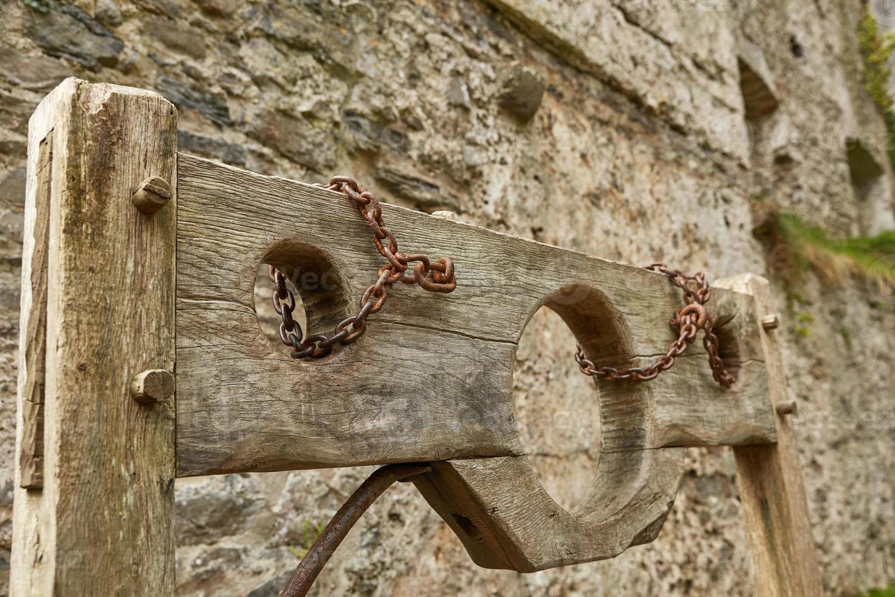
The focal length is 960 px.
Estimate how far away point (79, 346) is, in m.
1.078
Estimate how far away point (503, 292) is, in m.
1.514
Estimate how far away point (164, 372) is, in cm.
111.1
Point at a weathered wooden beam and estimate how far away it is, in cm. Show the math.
Pixel: (418, 337)
Edges: (181, 310), (763, 377)
Size in pixels = √((763 - 181)² + (377 - 310)²) = 586 px
Physical size ≈ 82.0 cm
Distance = focal length × physical size / size in pixels = 960 × 82.0 / 586 = 134.3 cm
